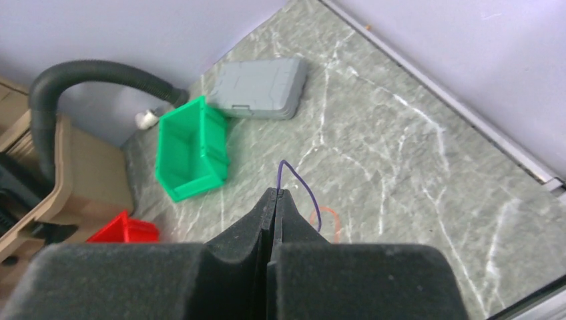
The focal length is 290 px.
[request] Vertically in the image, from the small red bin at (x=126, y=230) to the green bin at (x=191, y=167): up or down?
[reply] Up.
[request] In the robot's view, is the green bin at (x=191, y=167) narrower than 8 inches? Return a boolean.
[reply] True
